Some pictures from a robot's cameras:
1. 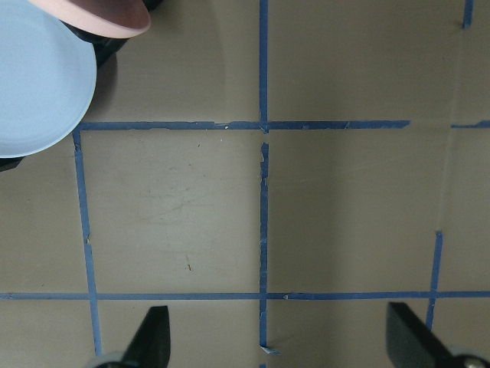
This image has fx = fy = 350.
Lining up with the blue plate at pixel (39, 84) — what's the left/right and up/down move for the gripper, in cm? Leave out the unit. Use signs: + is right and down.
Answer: [-26.1, -14.7]
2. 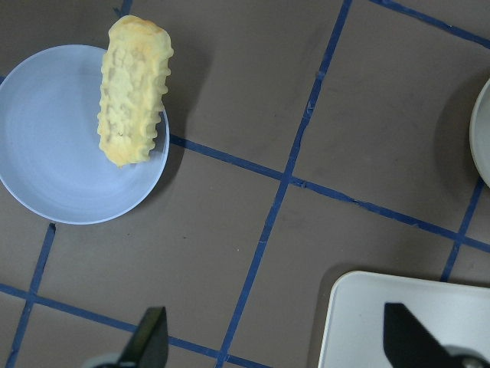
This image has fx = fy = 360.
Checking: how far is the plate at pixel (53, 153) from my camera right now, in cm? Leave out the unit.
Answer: 42.1
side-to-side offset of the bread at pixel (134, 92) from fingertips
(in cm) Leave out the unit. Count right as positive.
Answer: -12.5
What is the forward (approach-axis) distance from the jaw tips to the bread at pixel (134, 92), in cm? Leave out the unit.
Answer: 21.1
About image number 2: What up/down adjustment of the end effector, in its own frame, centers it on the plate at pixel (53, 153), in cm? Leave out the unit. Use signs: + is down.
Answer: -6.5
